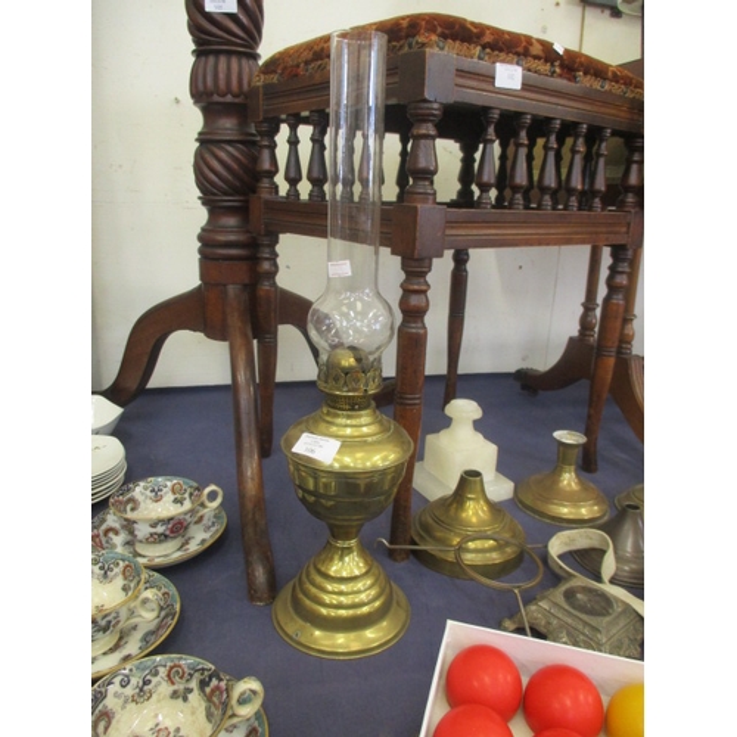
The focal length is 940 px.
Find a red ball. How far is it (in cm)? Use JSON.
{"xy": [484, 680], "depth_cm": 72.8}
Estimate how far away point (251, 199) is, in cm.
106.2
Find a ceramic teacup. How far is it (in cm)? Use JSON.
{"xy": [161, 512], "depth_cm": 97.7}
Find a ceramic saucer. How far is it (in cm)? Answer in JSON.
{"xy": [190, 546], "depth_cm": 95.4}
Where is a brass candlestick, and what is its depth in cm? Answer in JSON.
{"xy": [563, 488], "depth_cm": 109.2}
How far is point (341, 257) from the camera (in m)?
0.858
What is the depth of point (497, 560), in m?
0.945
